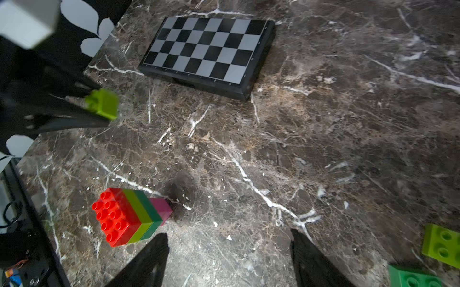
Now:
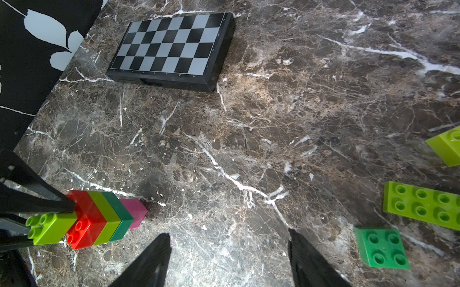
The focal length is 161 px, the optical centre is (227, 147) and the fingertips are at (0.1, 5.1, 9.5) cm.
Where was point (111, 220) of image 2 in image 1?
[145, 221]
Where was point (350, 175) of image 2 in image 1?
[388, 210]
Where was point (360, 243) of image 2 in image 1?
[394, 282]
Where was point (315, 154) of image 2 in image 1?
[352, 182]
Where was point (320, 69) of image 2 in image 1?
[364, 93]
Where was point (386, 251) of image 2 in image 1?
out of view
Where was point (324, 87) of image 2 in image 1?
[368, 113]
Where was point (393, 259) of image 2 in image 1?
out of view
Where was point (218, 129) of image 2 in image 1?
[250, 141]
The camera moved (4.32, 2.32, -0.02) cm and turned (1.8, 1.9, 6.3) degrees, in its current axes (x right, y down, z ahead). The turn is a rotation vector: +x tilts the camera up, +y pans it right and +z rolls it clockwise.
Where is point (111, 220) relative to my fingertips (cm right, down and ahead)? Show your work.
In image 1: (145, 221)
Lens distortion: small
Corrected for the turn = (145, 221) rotated by (-1.8, -1.9, -6.3) degrees = (146, 238)
Parallax in x = 146 − 111 = 35 px
Pixels from centre = 146 − 227 = -81 px
Depth = (focal length × move right − pixels from centre × move ahead) / parallax = (161 × 4.32 − (-81) × (-0.02)) / 35 = (695.52 − 1.62) / 35 = 693.9 / 35 = 19.8 cm
Right of the camera ≈ -14.3 cm
Down from the camera ≈ 8.4 cm
Offset = (right, down, depth) − fingertips = (-14.3, 8.4, 19.8) − (0.1, 5.1, 9.5) = (-14.4, 3.3, 10.3) cm
Would closing now pinch that exact spot? no
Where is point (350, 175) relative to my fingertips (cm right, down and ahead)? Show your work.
In image 1: (388, 210)
Lens distortion: small
Corrected for the turn = (388, 210) rotated by (-1.8, -1.9, -6.3) degrees = (385, 196)
Parallax in x = 385 − 350 = 35 px
Pixels from centre = 385 − 227 = 158 px
Depth = (focal length × move right − pixels from centre × move ahead) / parallax = (161 × 4.32 − 158 × (-0.02)) / 35 = (695.52 − (-3.16)) / 35 = 698.68 / 35 = 20.0 cm
Right of the camera ≈ 15.2 cm
Down from the camera ≈ 3.2 cm
Offset = (right, down, depth) − fingertips = (15.2, 3.2, 20.0) − (0.1, 5.1, 9.5) = (15.1, -1.9, 10.5) cm
Would closing now pinch that exact spot? no
